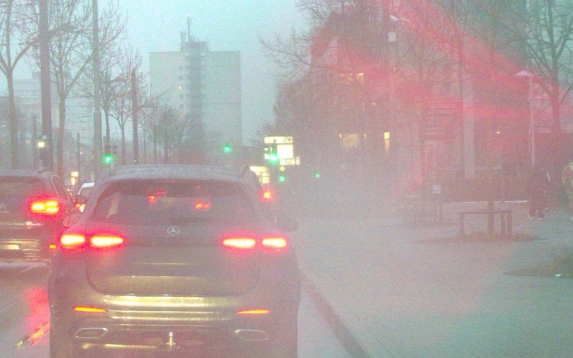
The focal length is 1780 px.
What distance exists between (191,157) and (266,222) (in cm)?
69

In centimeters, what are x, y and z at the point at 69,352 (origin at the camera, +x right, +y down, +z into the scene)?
(-150, 119, 1230)

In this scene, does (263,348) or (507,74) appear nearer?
(263,348)

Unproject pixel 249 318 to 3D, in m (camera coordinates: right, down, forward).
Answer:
(-0.25, 0.96, 12.31)

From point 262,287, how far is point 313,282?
0.36 metres

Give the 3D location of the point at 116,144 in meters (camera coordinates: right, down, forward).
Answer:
(-1.18, -0.24, 12.37)

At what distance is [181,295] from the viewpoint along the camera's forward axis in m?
12.3

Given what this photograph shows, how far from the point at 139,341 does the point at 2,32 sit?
1552 inches

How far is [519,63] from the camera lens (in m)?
38.4

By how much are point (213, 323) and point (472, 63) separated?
26784 mm

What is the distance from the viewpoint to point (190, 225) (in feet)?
40.7

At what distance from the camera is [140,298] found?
40.6 feet

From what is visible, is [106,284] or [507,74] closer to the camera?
[106,284]

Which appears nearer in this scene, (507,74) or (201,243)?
(201,243)

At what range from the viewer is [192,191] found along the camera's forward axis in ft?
40.6

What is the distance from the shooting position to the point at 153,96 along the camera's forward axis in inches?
486

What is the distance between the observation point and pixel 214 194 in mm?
12410

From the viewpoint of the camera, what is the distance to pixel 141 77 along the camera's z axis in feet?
40.5

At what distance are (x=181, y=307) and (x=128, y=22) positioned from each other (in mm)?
1992

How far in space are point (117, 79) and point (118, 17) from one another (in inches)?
16.6

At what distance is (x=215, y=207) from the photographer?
12384mm
